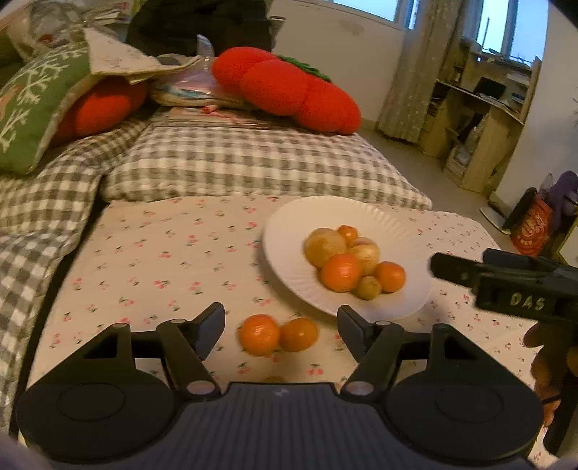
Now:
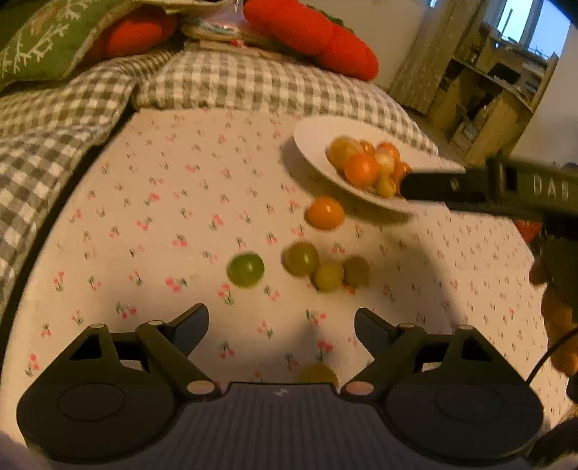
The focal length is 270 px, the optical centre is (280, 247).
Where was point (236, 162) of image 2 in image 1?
[207, 272]
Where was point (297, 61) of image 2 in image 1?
[272, 124]
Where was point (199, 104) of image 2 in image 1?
[169, 193]
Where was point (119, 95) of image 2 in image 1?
[84, 195]
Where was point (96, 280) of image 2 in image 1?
hidden
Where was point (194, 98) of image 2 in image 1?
[163, 187]
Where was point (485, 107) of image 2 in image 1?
[475, 128]
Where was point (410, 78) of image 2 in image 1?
[398, 108]
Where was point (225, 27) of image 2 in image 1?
[195, 90]
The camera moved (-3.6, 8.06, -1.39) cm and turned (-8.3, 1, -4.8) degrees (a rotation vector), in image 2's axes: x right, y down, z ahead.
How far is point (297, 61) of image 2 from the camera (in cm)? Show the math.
Match in image 1: (272, 124)
Lens distortion: too large to triangulate
Estimated depth ≈ 47.7 cm
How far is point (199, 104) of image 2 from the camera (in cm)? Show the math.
Match in image 1: (169, 193)
Lens distortion: too large to triangulate
Estimated depth ≈ 37.7 cm
